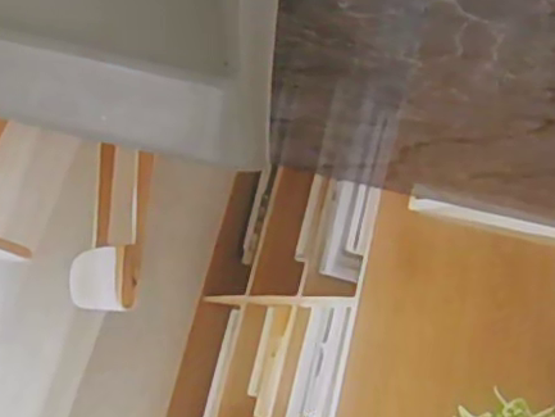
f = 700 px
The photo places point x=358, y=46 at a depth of 30.2 cm.
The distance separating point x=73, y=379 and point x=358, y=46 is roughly 30.6 cm.
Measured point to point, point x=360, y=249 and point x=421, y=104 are 19.4 cm apart.
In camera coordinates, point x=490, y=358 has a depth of 49.9 cm.
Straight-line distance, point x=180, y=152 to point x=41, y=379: 20.8 cm.
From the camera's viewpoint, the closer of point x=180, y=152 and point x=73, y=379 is point x=180, y=152.
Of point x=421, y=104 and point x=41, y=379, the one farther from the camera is point x=41, y=379.
